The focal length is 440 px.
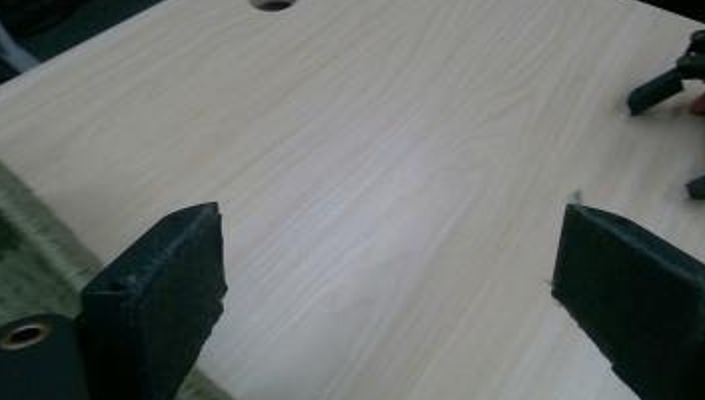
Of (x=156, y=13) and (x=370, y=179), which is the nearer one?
(x=370, y=179)

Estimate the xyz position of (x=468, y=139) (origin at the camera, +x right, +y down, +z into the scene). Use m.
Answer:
(0.092, -0.048, 0.345)

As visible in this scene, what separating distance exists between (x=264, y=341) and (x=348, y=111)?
0.643 feet

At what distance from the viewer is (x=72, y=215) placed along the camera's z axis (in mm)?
297

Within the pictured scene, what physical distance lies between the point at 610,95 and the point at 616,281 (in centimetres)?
36.8

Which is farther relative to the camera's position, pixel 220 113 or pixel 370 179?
pixel 220 113

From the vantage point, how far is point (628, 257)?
7.5 cm

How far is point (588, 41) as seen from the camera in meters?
0.42

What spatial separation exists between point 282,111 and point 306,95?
2.7 cm

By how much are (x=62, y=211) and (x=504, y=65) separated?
381mm

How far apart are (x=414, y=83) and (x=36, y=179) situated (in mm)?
306

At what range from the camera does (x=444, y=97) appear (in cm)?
37.4

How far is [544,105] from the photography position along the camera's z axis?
37.0 centimetres

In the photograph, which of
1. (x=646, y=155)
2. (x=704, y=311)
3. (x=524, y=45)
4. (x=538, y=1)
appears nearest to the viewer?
(x=704, y=311)

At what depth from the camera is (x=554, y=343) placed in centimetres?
25.3

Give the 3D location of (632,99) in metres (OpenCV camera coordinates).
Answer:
(0.228, -0.082, 0.351)

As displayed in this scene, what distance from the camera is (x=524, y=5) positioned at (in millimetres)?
458

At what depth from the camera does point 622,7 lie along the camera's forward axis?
0.46 m

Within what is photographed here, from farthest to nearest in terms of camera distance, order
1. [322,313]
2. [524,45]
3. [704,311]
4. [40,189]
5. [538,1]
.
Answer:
[538,1] → [524,45] → [40,189] → [322,313] → [704,311]

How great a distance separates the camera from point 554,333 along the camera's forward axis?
0.841 feet

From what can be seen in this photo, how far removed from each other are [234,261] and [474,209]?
0.549 feet

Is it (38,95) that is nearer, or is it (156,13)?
(38,95)

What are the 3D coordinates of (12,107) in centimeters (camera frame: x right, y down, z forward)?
(-28.1, -7.7, 35.5)
